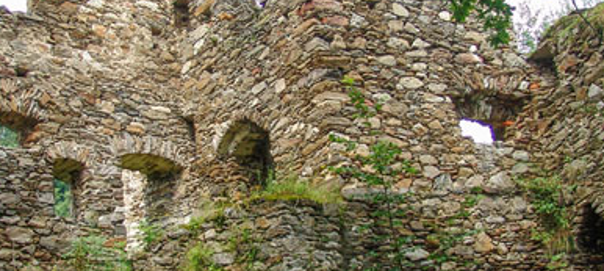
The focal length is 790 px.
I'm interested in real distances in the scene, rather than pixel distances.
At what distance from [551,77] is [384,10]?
224cm

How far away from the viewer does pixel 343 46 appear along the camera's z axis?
9.31 meters

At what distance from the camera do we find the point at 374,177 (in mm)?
8020

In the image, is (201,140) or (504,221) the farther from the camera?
(201,140)

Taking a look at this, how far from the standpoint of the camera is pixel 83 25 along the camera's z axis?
1067 centimetres

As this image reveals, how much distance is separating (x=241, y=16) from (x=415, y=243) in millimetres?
4165

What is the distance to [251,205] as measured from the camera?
786 centimetres

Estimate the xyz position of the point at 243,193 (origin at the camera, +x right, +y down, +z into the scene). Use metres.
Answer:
(-0.71, 0.70, 9.60)

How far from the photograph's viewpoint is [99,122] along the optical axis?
10.1 m

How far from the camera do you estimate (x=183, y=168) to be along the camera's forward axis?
420 inches

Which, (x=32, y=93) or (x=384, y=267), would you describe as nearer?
(x=384, y=267)

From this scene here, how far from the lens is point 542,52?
1004 cm

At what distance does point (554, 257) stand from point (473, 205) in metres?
1.01

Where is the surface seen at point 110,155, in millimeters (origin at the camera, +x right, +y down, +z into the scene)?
(-2445, 259, 10013)

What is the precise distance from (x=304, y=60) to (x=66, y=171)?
3318mm

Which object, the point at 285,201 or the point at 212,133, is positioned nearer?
the point at 285,201

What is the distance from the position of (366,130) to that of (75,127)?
372cm

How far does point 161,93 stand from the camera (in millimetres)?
11008

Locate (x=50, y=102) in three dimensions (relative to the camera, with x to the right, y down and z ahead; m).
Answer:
(-3.15, -0.41, 9.82)

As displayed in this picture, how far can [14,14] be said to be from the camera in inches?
399

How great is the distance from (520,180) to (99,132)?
522 cm
